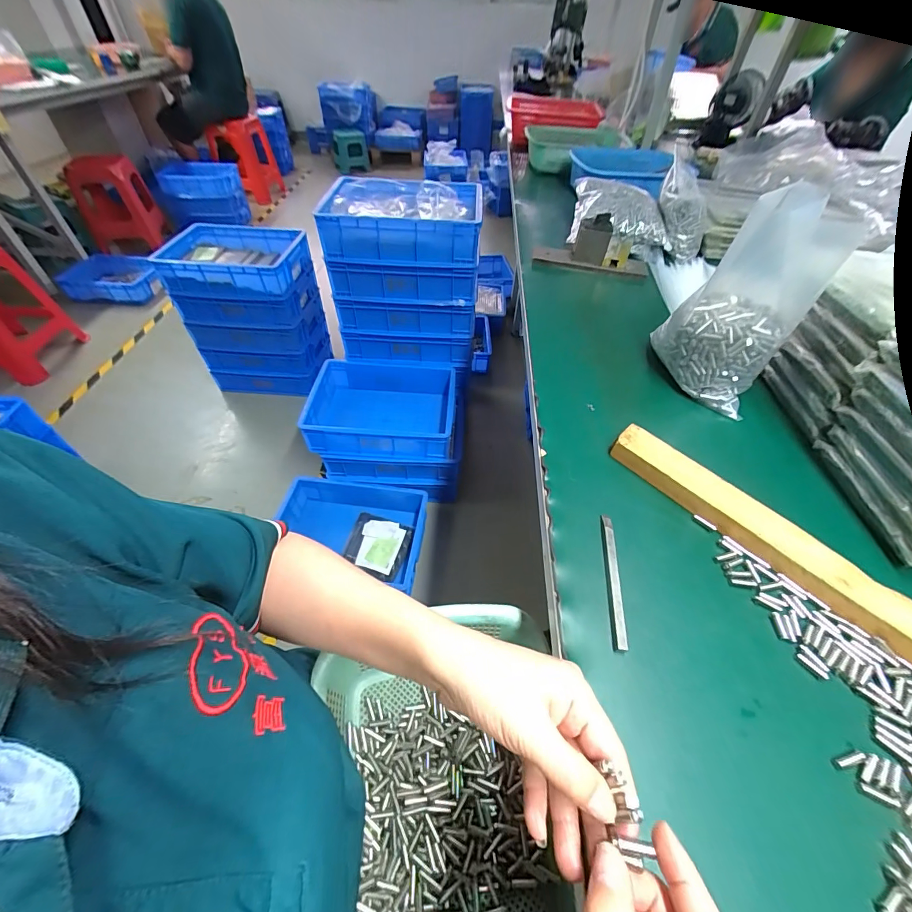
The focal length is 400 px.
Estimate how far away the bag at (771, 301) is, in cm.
46.8
